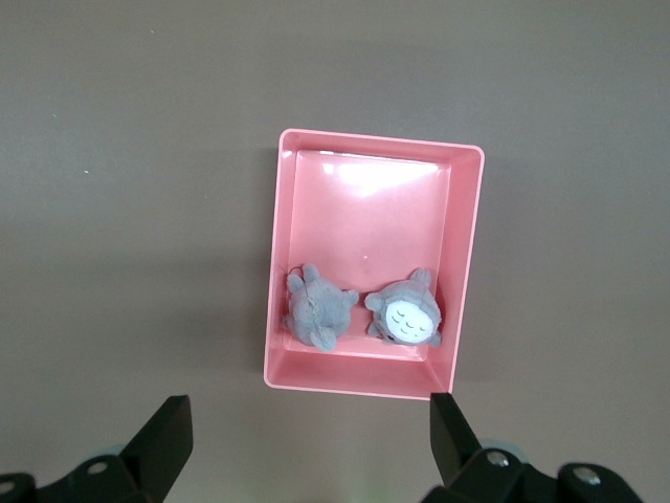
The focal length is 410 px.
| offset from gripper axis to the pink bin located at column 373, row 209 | Right by 0.066 m and up by 0.074 m |
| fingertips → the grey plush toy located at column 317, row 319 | 0.366 m |
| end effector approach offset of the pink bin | 0.423 m |
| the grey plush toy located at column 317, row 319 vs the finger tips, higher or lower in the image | Higher |
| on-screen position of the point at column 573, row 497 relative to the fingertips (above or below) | Below |
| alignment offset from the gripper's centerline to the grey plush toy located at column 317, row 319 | Left by 0.011 m and down by 0.068 m |
